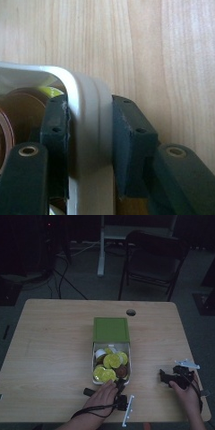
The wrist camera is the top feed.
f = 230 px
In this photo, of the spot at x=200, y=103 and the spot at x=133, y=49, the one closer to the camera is the spot at x=200, y=103.
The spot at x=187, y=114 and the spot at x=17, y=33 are 27.8 cm apart.
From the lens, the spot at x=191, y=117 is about 11.6 cm away.
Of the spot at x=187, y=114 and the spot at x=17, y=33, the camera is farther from the spot at x=17, y=33.
